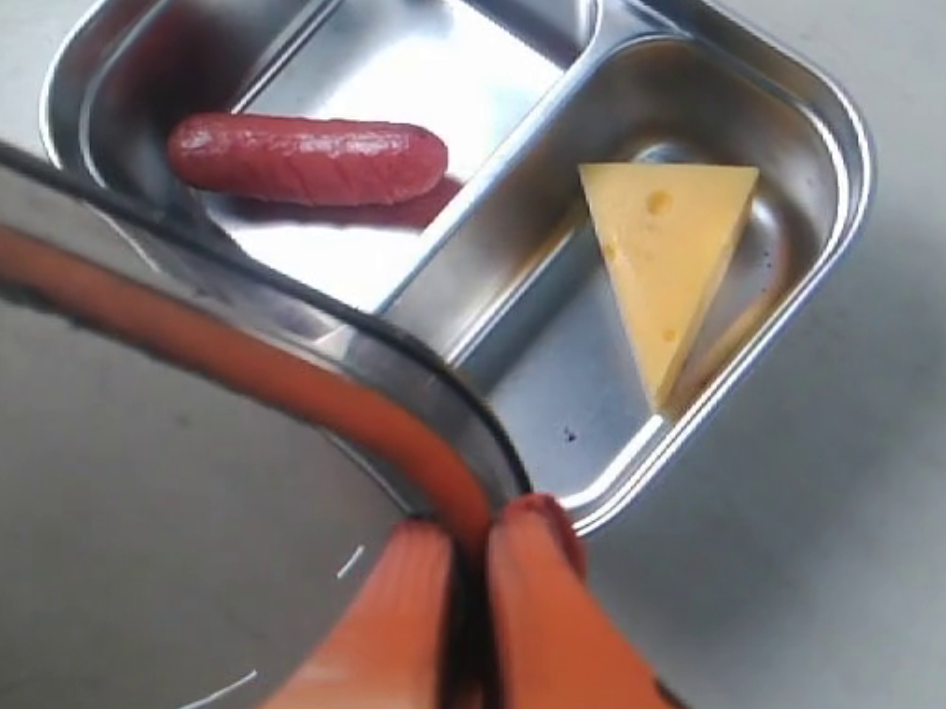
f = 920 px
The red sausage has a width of 0.030 metres.
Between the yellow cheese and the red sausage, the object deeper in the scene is the red sausage.
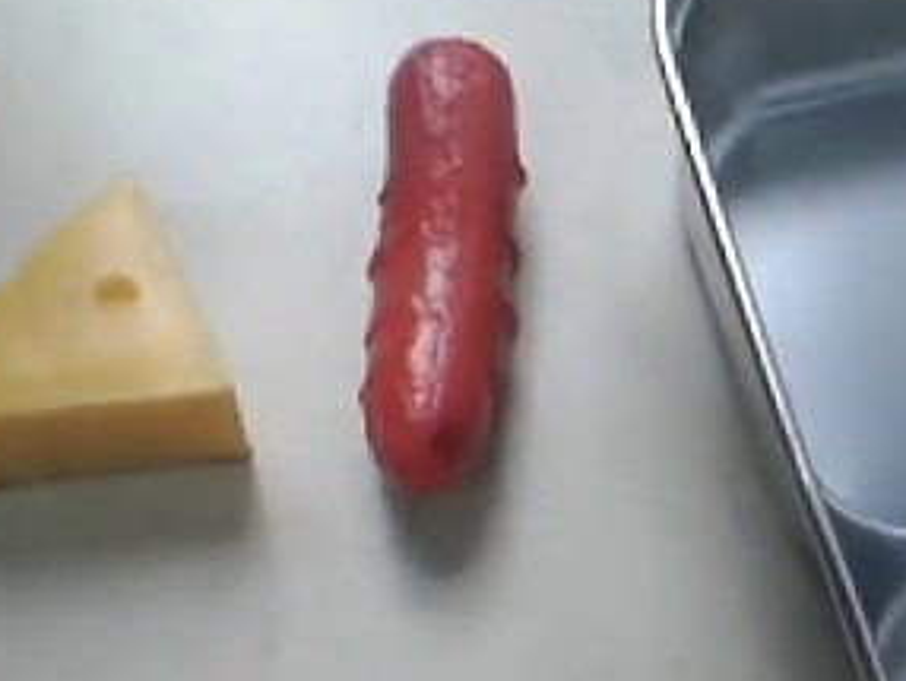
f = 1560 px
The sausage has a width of 0.030 metres.
